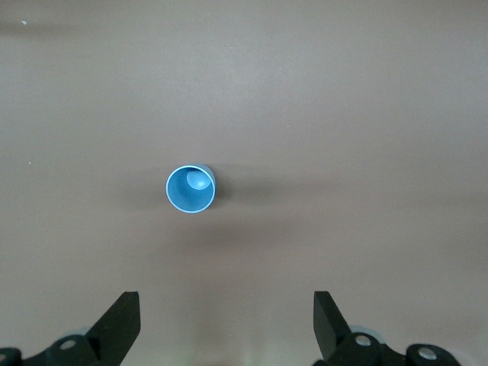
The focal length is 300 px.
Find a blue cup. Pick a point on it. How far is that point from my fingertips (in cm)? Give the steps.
Where the fingertips would meet: pixel (227, 298), depth: about 16.4 cm
Blue cup: pixel (191, 184), depth: about 57.6 cm
Ahead = object depth - fingertip depth = 57.6 - 16.4 = 41.2 cm
Right of the fingertips: about -9.7 cm
Down from the fingertips: about -6.5 cm
Total distance = sqrt(ahead^2 + right^2 + down^2) = sqrt(41.2^2 + (-9.7)^2 + (-6.5)^2) = 42.8 cm
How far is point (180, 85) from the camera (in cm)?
53.3
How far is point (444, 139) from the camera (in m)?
0.573
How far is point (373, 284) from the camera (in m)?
0.649
